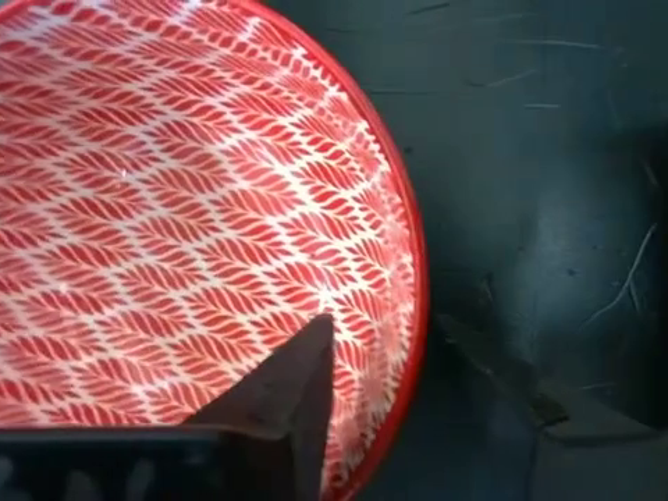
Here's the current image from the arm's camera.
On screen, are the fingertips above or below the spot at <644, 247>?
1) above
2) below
2)

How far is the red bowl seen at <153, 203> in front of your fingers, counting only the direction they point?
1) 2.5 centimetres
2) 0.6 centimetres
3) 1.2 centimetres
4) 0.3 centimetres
1)

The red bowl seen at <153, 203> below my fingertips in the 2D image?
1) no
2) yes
1)

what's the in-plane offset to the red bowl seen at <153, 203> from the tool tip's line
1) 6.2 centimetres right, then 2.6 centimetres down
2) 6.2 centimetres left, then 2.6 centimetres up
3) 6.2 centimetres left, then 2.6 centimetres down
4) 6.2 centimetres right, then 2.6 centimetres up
2)

